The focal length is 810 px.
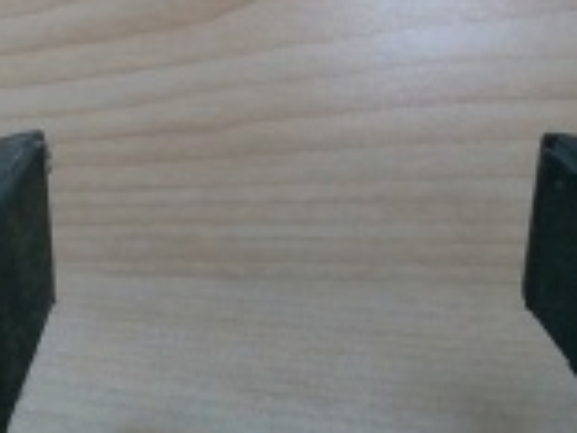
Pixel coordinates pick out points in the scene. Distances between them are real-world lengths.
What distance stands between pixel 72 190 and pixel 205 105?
0.031 metres

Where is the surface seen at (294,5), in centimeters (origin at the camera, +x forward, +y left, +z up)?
(17.6, -0.1, 4.7)

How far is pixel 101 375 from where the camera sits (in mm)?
127

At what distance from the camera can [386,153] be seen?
150 millimetres

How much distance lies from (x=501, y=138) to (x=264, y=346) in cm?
6.0

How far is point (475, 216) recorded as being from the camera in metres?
0.142

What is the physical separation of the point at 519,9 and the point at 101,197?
0.316 ft

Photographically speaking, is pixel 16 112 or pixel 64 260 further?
pixel 16 112

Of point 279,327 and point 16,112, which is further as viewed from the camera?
point 16,112

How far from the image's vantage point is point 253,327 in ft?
0.432

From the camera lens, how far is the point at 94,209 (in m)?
0.146

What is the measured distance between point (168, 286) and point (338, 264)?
29mm

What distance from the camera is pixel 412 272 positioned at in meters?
0.136

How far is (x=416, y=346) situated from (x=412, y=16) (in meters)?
0.077

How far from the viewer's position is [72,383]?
127 millimetres

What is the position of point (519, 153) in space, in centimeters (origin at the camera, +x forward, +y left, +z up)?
(15.0, -4.2, 1.2)

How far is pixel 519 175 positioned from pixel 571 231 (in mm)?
57

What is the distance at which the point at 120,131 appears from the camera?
15.6cm

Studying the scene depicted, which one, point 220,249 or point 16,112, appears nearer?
point 220,249

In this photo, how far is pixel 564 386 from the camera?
4.91 inches

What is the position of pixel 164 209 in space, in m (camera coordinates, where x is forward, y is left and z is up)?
(0.145, 0.023, 0.001)
